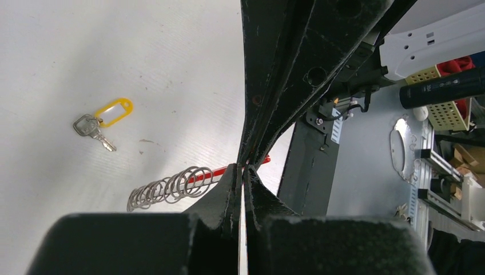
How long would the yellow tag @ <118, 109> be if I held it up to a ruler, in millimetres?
40 millimetres.
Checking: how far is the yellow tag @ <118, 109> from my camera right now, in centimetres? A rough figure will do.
31 centimetres.
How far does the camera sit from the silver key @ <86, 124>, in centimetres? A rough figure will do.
29 centimetres.
